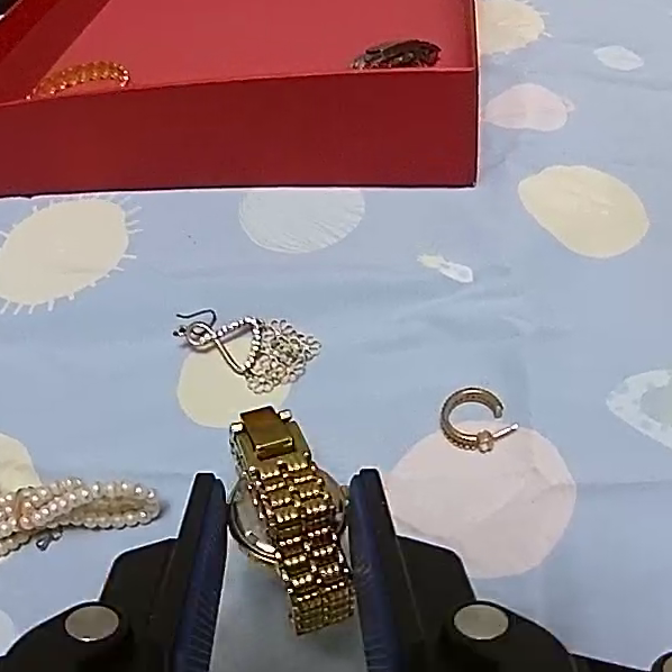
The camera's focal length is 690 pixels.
Looking at the gold watch, how wide is it?
The physical width of the gold watch comes out to 2.0 centimetres.
real length of the gold watch?
End to end, the gold watch spans about 4.4 centimetres.
I want to know how far the gold watch is from the camera.
Judging by eye, the gold watch is 11.6 centimetres from the camera.
